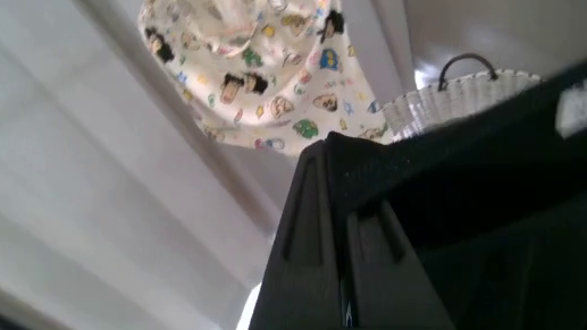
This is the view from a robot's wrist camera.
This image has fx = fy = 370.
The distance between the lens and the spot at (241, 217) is one thousand two hundred twenty-eight millimetres.
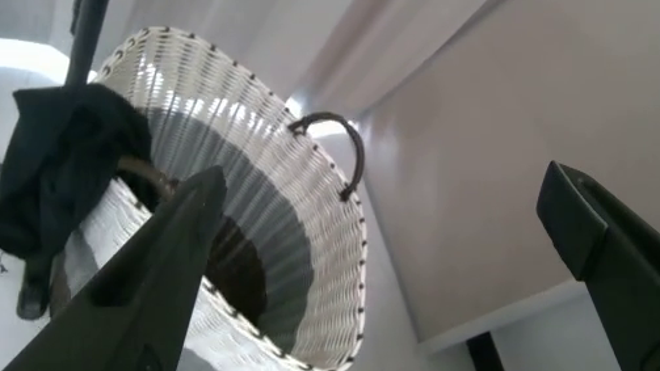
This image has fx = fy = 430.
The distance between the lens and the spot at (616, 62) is nine hundred forty-one millimetres.
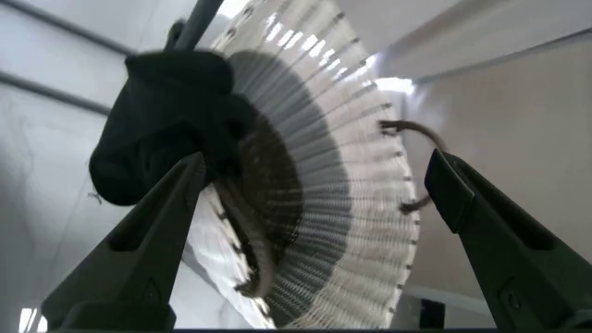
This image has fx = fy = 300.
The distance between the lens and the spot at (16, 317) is five hundred twenty-seven millimetres.
